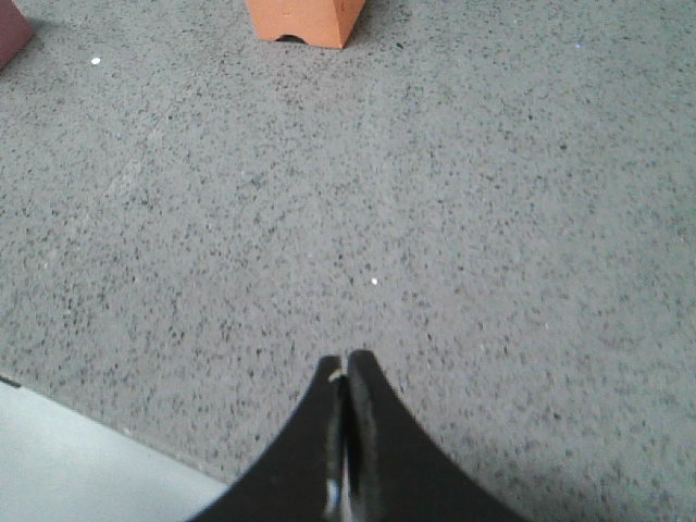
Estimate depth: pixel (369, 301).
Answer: 24.9 cm
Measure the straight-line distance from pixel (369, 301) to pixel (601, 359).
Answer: 10.1 cm
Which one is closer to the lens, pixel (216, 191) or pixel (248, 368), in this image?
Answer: pixel (248, 368)
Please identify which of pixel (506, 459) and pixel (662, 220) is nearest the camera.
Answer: pixel (506, 459)
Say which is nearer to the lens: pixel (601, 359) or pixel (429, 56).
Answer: pixel (601, 359)
